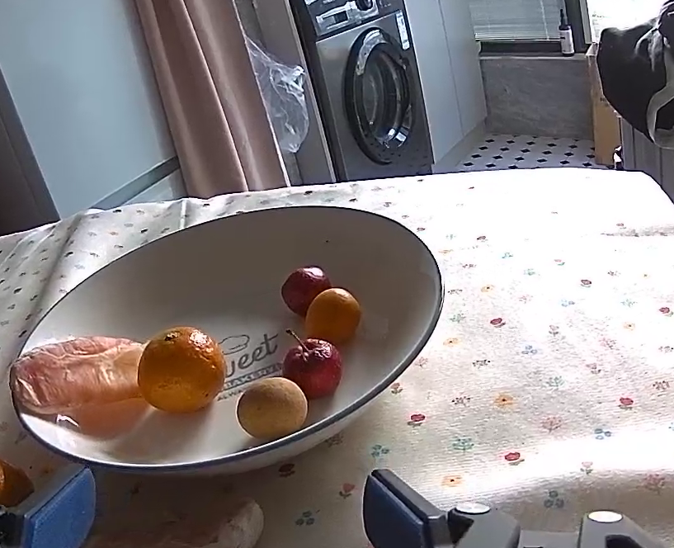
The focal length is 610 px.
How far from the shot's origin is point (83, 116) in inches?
41.37

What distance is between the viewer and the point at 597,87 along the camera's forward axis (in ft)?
6.873

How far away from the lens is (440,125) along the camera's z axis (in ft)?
7.474

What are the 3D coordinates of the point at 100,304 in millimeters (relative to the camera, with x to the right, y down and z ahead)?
(-131, 16, 324)

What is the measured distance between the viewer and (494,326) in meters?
0.287

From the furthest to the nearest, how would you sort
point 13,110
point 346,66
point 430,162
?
point 430,162 → point 346,66 → point 13,110

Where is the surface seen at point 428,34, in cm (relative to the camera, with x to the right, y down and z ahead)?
(36.4, -88.7, 215.7)

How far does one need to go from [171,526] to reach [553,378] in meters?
0.164

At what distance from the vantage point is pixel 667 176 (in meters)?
1.036

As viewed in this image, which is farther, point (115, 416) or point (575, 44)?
point (575, 44)

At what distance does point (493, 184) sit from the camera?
17.12 inches

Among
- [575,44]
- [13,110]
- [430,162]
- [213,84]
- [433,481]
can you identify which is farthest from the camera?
[575,44]

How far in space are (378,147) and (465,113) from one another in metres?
0.767

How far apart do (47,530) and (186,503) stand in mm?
134

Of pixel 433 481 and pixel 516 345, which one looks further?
pixel 516 345

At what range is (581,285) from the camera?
301 millimetres

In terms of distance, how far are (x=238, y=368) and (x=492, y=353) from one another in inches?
4.67

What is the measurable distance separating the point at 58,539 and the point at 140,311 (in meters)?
0.244

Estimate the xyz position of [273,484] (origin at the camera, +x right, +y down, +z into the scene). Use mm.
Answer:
(-23, 80, 224)

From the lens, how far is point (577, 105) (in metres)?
2.429

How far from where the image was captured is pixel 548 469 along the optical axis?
204mm

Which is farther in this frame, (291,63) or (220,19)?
(291,63)

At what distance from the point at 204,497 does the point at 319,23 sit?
1.590 meters
